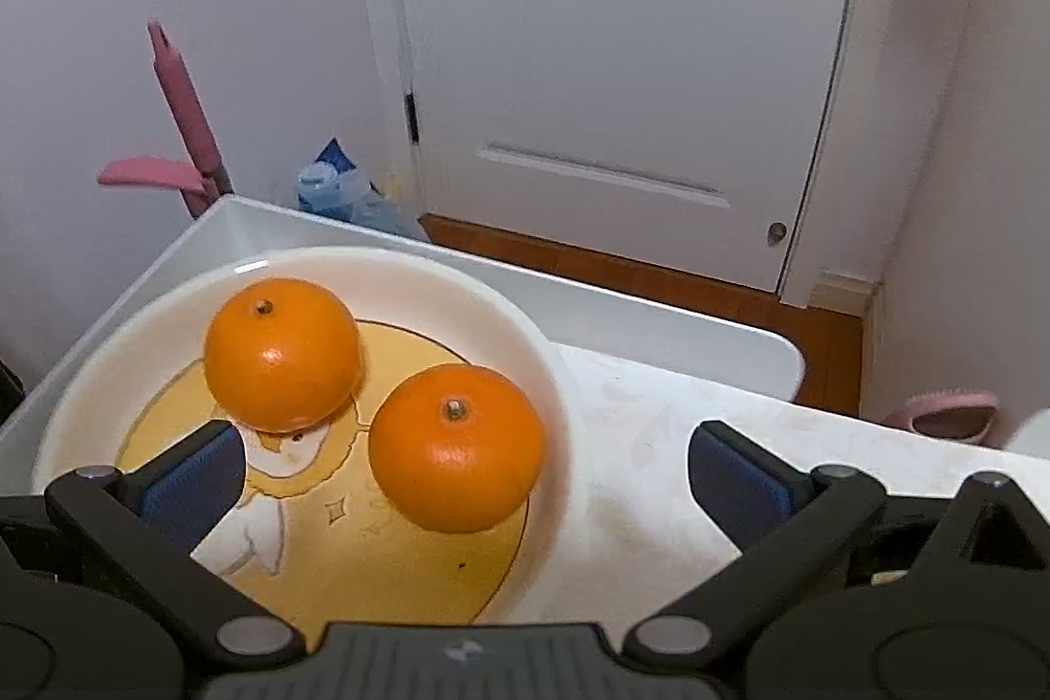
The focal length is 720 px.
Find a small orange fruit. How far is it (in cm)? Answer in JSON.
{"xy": [453, 442], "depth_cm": 21.9}
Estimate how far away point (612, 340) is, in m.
0.287
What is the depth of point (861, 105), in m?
1.002
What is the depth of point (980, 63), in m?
0.760
